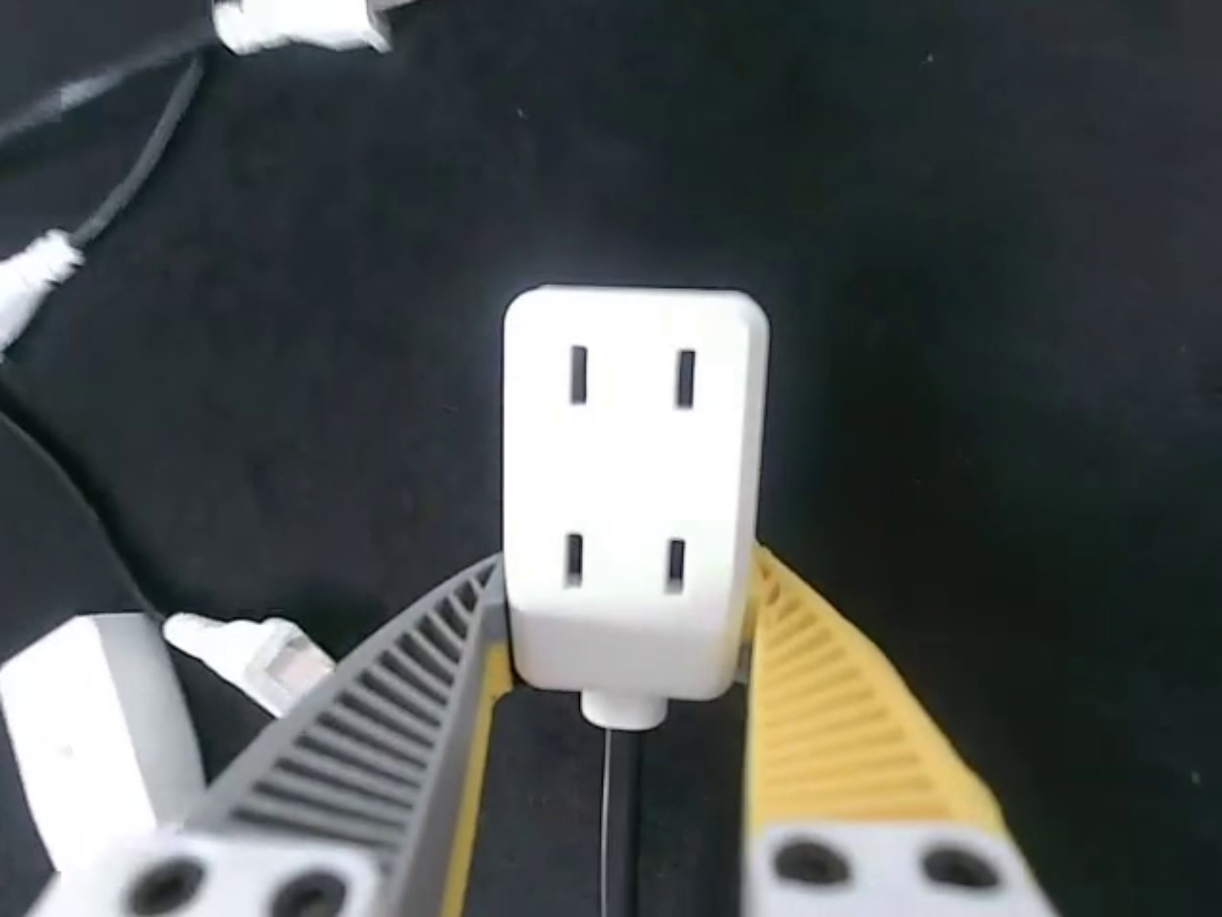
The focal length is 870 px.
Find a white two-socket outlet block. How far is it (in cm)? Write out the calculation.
Position in the image: (634, 386)
Edges: (635, 289), (635, 728)
Size in pixels = 728 - 289 = 439 px
Physical size ≈ 5.9 cm
Depth = focal length * physical size / size in pixels = 870 * 5.9 / 439 = 11.7 cm
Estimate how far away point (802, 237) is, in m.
0.162
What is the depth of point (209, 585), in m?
0.201
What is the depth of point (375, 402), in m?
0.192
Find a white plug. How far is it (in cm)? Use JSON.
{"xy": [96, 707], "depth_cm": 18.2}
